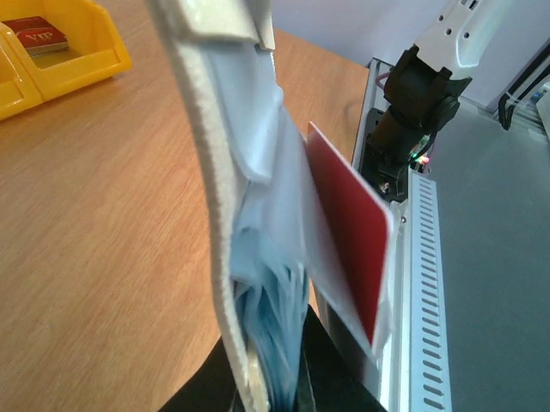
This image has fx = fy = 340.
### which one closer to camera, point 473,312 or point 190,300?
Point 190,300 is nearer.

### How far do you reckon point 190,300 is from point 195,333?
Estimated: 28 millimeters.

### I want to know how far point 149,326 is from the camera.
Point 149,326 sits about 268 millimeters away.

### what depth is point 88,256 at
It's 288 millimeters away.

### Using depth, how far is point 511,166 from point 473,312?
They're about 351 millimeters apart.

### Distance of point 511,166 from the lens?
Somewhere near 586 millimeters.

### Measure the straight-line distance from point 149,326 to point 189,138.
Roughly 229 millimeters.

